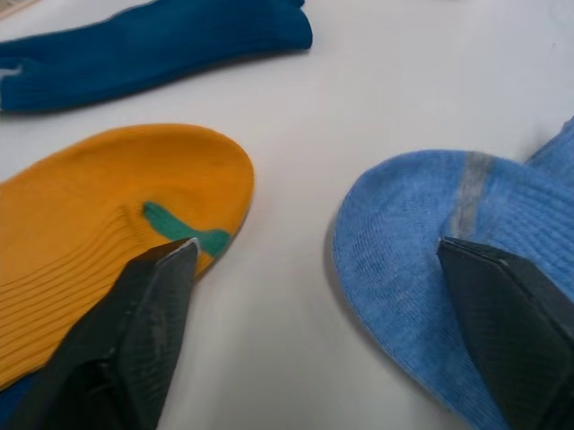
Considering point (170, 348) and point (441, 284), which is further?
point (441, 284)

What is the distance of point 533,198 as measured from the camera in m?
0.111

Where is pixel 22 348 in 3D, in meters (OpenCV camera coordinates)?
(-0.074, 0.037, 0.098)

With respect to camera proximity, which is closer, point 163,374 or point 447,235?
point 163,374

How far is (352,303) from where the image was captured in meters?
0.102

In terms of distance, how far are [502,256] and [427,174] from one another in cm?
5.2

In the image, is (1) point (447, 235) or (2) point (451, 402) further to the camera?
(1) point (447, 235)

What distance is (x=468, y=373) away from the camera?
0.087 m

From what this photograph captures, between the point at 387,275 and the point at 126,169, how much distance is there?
102 mm

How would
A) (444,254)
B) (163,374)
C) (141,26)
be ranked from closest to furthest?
1. (163,374)
2. (444,254)
3. (141,26)

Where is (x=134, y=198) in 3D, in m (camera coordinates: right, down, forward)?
(-0.057, -0.006, 0.132)

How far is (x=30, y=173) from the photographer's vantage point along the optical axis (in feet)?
0.435

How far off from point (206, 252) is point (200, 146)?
42 millimetres

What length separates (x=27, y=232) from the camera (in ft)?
0.414

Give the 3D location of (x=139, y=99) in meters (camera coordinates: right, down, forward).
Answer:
(-0.082, -0.064, 0.194)

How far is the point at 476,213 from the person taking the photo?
0.111m

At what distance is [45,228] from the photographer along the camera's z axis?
0.127m

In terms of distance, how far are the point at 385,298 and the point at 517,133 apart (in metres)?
0.104

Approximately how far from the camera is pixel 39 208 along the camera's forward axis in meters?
0.131

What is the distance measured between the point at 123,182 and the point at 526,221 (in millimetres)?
139

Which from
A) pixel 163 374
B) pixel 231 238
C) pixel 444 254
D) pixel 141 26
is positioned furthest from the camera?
pixel 141 26

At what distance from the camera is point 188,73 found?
20.7 centimetres

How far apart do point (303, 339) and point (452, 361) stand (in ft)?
0.130
